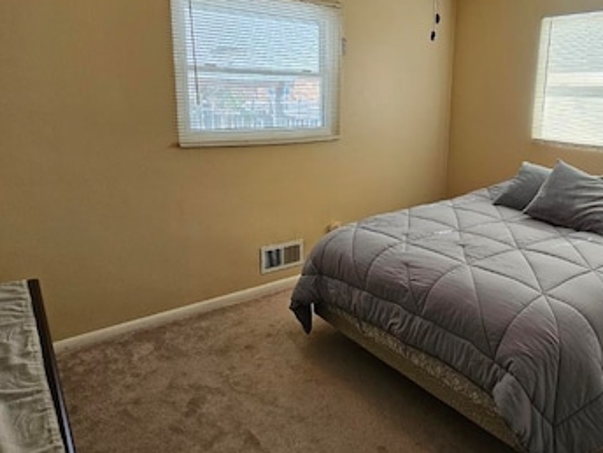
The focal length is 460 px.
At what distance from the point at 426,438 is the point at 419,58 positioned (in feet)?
9.69

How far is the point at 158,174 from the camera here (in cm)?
288

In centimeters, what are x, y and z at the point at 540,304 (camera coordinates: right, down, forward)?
(94, 30, 169)

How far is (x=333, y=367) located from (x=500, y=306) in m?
1.08

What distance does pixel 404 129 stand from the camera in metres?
3.82

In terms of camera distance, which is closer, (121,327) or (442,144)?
(121,327)

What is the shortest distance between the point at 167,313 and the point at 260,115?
1394mm

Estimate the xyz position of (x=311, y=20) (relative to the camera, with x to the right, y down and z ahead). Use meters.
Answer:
(0.09, -1.45, 3.09)

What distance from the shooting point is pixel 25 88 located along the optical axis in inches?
96.1

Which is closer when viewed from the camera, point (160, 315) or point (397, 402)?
point (397, 402)

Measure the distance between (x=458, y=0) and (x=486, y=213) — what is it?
2159mm

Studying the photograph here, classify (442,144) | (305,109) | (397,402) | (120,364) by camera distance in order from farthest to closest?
(442,144) → (305,109) → (120,364) → (397,402)

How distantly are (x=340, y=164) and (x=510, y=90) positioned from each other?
1.58 meters

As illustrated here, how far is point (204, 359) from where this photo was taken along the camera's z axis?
271 cm

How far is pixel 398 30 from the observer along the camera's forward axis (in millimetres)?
3511

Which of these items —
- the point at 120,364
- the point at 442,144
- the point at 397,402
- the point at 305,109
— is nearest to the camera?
the point at 397,402

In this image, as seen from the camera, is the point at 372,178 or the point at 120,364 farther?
the point at 372,178

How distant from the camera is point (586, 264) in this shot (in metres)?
2.00

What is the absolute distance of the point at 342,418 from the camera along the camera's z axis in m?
2.17

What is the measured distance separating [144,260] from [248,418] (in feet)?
3.97

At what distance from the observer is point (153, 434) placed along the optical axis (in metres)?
2.20

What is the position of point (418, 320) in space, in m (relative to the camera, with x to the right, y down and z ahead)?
(0.53, 0.41, 2.02)

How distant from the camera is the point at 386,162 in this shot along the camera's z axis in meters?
3.80
